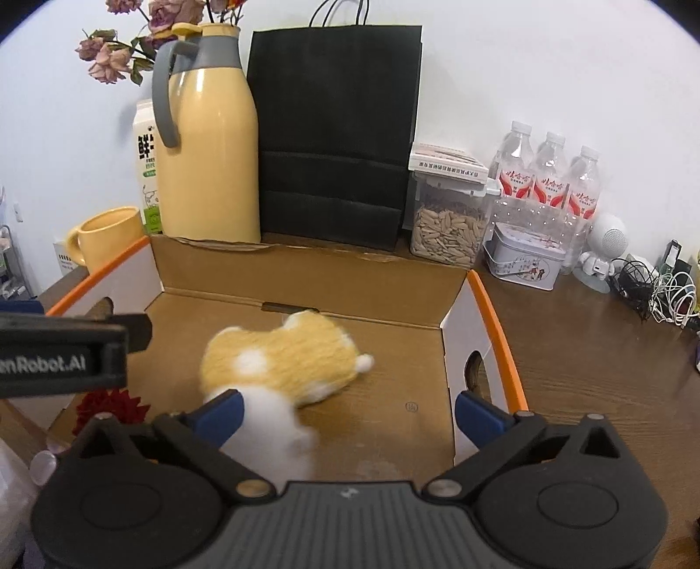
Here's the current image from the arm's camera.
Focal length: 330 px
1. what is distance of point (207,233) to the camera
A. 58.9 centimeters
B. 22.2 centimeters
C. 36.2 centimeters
C
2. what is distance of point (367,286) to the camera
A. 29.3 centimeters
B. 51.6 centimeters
A
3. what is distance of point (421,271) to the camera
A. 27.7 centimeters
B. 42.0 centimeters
A
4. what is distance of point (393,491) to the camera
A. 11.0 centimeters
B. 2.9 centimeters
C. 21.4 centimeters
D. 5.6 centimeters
D
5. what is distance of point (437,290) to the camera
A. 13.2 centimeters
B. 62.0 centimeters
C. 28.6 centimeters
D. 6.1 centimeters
C
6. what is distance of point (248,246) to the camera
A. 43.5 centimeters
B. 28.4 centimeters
B
